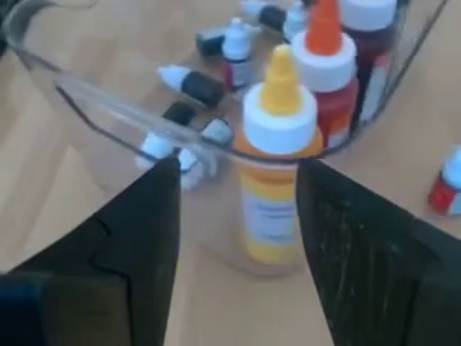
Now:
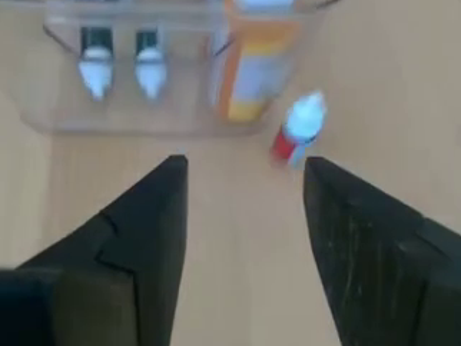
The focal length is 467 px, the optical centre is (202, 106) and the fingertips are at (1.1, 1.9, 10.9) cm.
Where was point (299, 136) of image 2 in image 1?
[460, 183]
